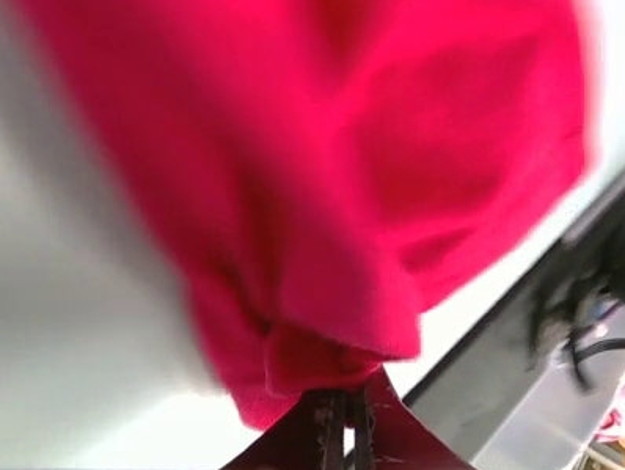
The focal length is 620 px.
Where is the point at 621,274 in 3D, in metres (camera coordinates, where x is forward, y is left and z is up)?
(0.366, -0.191, -0.024)

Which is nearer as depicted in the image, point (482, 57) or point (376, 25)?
point (376, 25)

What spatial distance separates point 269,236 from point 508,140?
6.8 cm

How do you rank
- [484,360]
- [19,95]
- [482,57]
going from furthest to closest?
[484,360] → [482,57] → [19,95]

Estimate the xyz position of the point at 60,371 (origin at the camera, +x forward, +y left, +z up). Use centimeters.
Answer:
(12.0, 4.9, -2.7)

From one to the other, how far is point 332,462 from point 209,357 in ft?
0.232

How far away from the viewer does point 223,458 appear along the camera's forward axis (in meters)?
0.174

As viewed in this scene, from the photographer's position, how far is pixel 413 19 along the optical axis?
0.126 meters

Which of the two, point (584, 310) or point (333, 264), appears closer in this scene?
point (333, 264)

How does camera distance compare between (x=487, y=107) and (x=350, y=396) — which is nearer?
(x=350, y=396)

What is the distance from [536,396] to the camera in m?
0.422

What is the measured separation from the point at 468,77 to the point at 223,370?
90 millimetres

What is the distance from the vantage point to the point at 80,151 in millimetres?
106

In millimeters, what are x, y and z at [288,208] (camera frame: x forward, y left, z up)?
(122, 5, 5)

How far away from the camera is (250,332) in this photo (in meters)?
0.140

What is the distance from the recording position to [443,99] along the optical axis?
142mm

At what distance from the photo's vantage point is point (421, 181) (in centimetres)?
14.7

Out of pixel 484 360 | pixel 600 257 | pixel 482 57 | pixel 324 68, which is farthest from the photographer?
pixel 600 257

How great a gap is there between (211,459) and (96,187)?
94 mm

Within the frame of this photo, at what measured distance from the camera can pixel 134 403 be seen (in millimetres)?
138

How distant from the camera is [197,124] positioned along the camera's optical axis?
0.109 metres
